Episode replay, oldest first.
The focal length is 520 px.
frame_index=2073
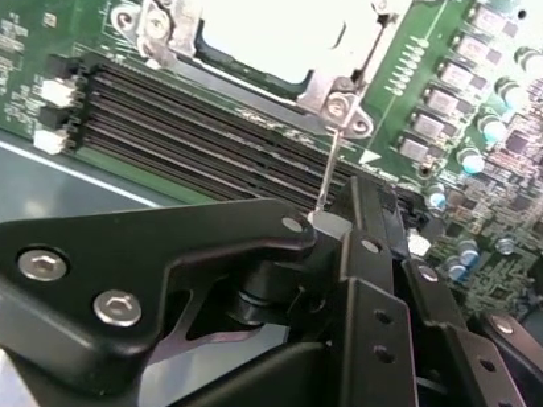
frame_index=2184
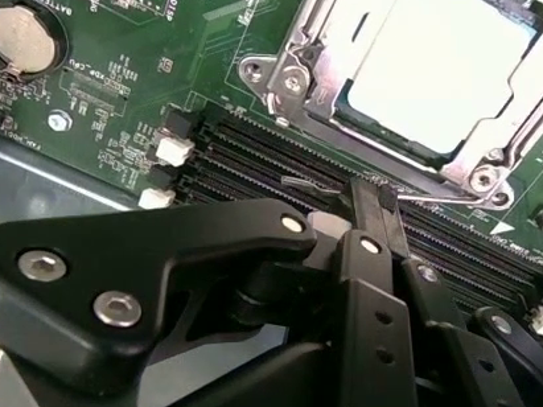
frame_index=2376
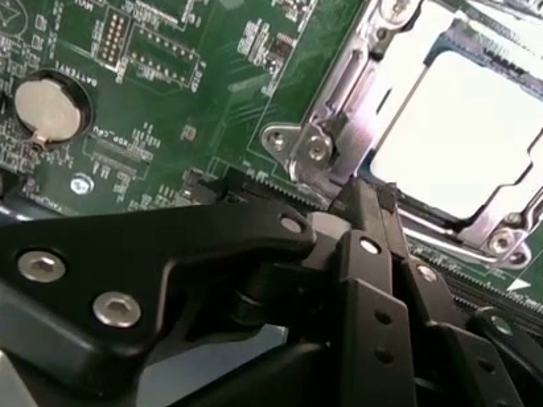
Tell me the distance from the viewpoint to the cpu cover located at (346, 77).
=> 150 millimeters
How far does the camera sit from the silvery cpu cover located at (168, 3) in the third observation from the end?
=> 189 millimeters
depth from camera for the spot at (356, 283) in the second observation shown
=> 96 millimeters
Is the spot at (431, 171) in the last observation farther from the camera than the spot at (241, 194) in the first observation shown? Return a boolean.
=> false
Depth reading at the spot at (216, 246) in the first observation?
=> 95 millimeters
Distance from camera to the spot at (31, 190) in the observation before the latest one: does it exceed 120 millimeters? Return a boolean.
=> true
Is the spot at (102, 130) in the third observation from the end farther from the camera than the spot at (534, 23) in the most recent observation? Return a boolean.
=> true
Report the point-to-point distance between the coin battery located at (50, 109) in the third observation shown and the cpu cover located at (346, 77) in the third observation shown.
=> 90 millimeters
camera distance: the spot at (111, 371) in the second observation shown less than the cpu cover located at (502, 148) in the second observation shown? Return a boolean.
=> true
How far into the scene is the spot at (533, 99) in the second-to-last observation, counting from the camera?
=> 153 millimeters
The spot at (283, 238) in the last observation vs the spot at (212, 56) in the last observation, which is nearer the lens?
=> the spot at (283, 238) in the last observation
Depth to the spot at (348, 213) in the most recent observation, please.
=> 144 millimeters
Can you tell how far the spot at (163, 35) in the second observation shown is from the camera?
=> 167 millimeters
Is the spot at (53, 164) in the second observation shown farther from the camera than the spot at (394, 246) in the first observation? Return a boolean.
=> true
